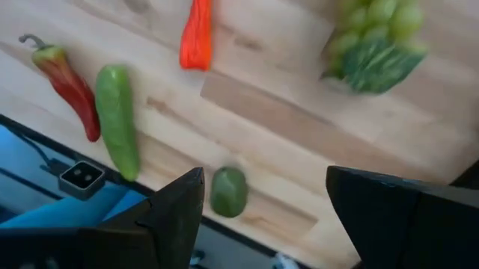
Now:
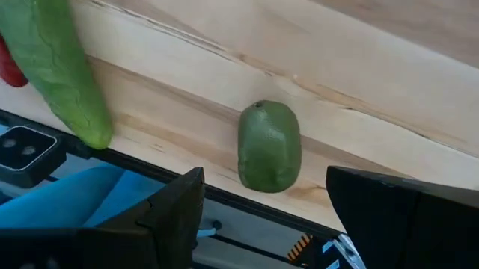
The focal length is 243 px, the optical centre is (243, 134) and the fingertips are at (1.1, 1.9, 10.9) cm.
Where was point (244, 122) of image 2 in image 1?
[215, 177]
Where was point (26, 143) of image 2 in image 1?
[86, 173]
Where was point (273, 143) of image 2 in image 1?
[228, 189]
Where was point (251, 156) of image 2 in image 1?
[216, 195]
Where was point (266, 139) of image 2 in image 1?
[225, 186]
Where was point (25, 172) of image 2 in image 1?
[85, 190]
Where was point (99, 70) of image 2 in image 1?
[142, 137]
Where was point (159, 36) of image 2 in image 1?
[177, 127]
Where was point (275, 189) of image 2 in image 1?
[229, 215]
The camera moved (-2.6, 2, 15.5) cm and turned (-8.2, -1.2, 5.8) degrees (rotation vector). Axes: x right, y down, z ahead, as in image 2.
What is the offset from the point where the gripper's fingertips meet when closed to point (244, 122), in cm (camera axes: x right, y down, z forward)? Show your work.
Match in image 1: (215, 177)
Lens distortion: small
Corrected for the turn = (215, 177) rotated by (8.2, 1.2, -5.8) degrees = (223, 144)
Disparity in y = 144 − 122 = 22 px
Pixels from centre = 144 − 134 = 10 px
Depth = (focal length × move down − pixels from centre × move ahead) / disparity = (243 × 2 − 10 × 15.5) / 22 = (486 − 155) / 22 = 331 / 22 = 15.0 cm
Right of the camera = (x − centre x) × depth / focal length = (244 − 243) × 15.0 / 243 = 0.1 cm
Down from the camera = (y − centre y) × depth / focal length = (122 − 134) × 15.0 / 243 = -0.7 cm
Offset = (right, down, depth) − fingertips = (0.1, -0.7, 15.0) − (1.1, 1.9, 10.9) = (-1.0, -2.6, 4.1) cm
Between the fingers? no
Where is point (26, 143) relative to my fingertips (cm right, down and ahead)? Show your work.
Match in image 1: (86, 173)
Lens distortion: small
Corrected for the turn = (86, 173) rotated by (8.2, 1.2, -5.8) degrees = (99, 153)
Disparity in x = 99 − 26 = 73 px
Pixels from centre = 99 − 243 = -144 px
Depth = (focal length × move right − pixels from centre × move ahead) / disparity = (243 × (-2.6) − (-144) × 15.5) / 73 = (-631.8 − (-2232)) / 73 = 1600.2 / 73 = 21.9 cm
Right of the camera ≈ -19.9 cm
Down from the camera ≈ 0.8 cm
Offset = (right, down, depth) − fingertips = (-19.9, 0.8, 21.9) − (1.1, 1.9, 10.9) = (-21.0, -1.1, 11.0) cm
Between the fingers? no
